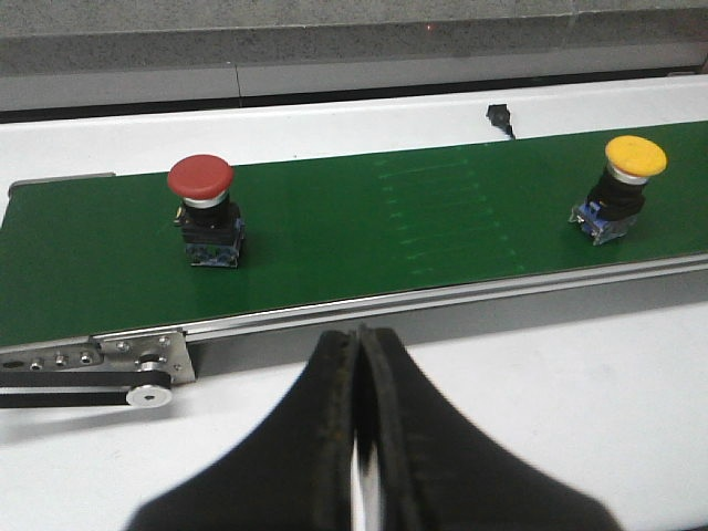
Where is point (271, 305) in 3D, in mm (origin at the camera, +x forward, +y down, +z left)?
(356, 43, 55)

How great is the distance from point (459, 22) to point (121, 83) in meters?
0.36

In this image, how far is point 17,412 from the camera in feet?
1.22

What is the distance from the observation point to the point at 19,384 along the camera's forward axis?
318 millimetres

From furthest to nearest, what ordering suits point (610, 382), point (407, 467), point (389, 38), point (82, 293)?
point (389, 38) > point (610, 382) > point (82, 293) > point (407, 467)

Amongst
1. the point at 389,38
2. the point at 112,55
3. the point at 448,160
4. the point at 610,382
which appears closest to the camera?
the point at 610,382

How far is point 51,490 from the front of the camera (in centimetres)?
33.9

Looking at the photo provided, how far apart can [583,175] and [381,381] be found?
40.9 cm

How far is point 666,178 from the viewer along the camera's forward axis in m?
0.45

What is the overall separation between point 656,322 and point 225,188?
1.164ft

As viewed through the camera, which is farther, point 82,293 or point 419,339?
point 419,339

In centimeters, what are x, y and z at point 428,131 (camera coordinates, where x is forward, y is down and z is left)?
(60.4, -12.2, -8.2)

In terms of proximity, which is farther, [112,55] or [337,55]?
[337,55]

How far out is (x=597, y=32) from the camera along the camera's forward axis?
62.6 cm

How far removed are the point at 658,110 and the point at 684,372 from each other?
362 millimetres

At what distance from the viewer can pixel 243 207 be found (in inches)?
16.33

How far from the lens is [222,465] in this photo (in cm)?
6.8

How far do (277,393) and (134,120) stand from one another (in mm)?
363

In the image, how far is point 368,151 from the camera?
0.57m

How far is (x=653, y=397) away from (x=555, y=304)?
0.10 m

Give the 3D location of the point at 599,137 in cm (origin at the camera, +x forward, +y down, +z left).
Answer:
(48.4, -9.1, -21.6)

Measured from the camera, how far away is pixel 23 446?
357 millimetres

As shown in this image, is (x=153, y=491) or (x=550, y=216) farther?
(x=550, y=216)
